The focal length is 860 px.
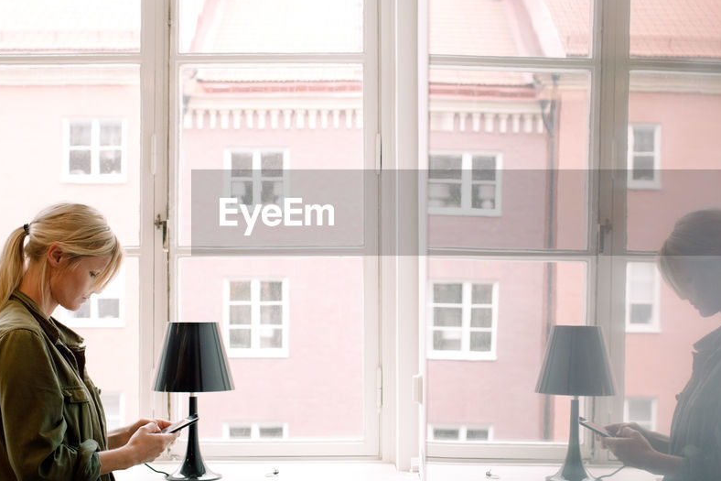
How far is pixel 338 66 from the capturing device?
3.10 m

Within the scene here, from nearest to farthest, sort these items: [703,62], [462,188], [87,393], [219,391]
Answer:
[703,62]
[462,188]
[87,393]
[219,391]

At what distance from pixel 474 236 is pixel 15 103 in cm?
251

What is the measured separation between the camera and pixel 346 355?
3108 mm

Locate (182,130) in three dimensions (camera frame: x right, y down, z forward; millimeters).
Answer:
(-638, -394, 3081)

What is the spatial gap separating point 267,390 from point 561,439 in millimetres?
2692

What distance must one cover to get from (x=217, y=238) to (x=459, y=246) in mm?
1953

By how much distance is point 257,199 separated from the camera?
311 centimetres

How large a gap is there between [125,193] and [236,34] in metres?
0.70

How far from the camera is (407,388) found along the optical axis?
2.90 metres

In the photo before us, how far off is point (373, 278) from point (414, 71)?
2.43 feet

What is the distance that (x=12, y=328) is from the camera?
180 cm

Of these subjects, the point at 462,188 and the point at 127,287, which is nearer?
the point at 462,188

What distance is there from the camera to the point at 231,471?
9.53 feet

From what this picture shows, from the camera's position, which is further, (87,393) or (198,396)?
(198,396)

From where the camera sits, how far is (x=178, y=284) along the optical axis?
307cm

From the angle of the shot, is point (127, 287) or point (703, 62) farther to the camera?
point (127, 287)

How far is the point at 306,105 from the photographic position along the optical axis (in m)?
3.12

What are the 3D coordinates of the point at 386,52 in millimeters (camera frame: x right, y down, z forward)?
(92, -664, 3026)

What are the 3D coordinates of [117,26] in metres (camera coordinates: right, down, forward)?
(-0.88, -0.78, 3.11)

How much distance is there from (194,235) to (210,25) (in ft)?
2.51

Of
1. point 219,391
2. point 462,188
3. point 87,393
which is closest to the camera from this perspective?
point 462,188

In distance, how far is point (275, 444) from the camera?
3.09m
